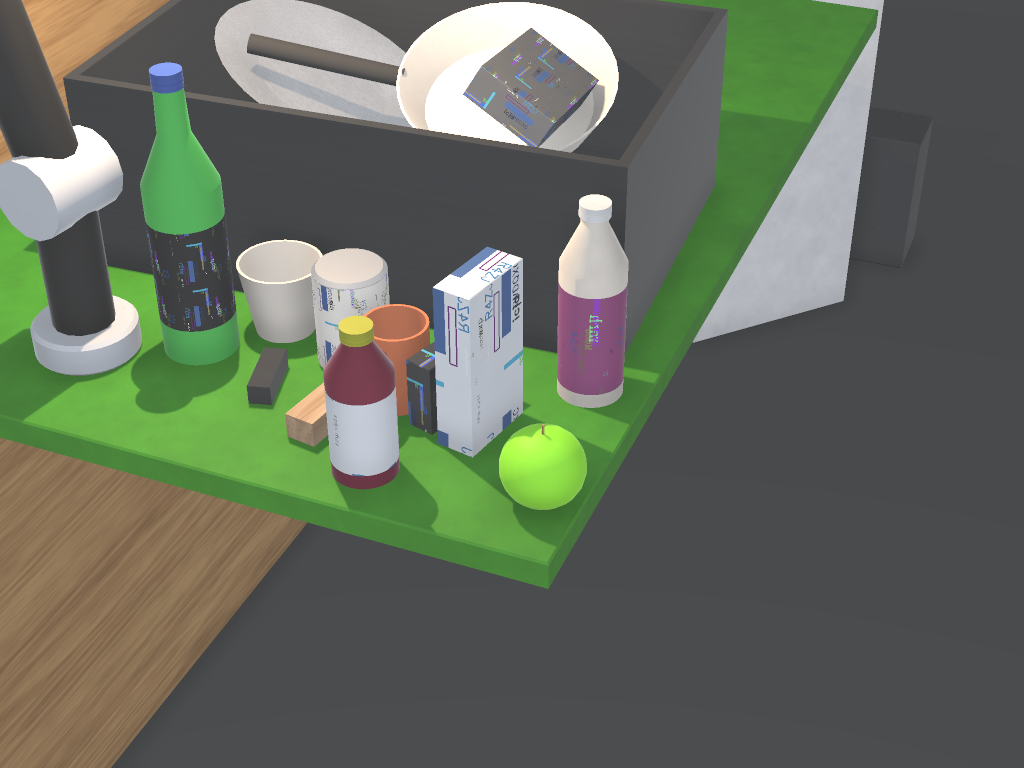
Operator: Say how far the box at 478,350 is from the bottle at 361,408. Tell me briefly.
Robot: Roughly 0.12 metres.
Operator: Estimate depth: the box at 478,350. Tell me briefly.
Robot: It's roughly 1.44 metres from the lens.
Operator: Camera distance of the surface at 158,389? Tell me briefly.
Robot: Estimated at 1.59 metres.
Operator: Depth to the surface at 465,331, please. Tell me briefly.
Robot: Estimated at 1.42 metres.
